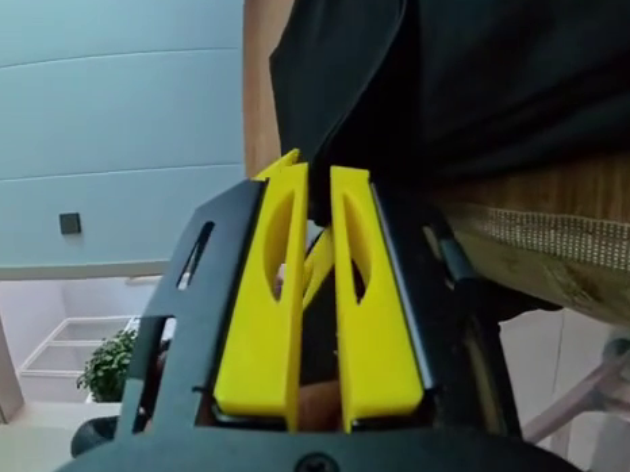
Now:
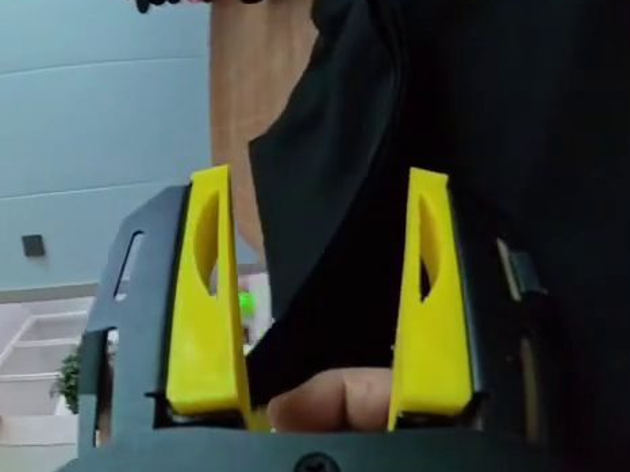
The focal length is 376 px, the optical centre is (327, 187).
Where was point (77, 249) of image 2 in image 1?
[114, 229]
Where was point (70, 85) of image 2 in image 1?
[113, 72]
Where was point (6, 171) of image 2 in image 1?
[48, 151]
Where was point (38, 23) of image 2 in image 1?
[84, 16]
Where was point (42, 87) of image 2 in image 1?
[86, 73]
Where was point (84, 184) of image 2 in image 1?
[123, 165]
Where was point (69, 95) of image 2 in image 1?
[112, 81]
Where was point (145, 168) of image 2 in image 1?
[182, 151]
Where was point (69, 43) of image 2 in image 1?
[113, 34]
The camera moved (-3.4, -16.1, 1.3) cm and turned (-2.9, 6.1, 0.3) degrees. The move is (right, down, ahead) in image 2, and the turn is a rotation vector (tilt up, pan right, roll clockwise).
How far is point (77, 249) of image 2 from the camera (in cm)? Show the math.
Match in image 1: (114, 229)
Lens distortion: too large to triangulate
Estimated depth ≈ 146.5 cm
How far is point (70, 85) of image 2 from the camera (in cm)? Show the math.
Match in image 1: (113, 72)
Lens distortion: too large to triangulate
Estimated depth ≈ 139.6 cm
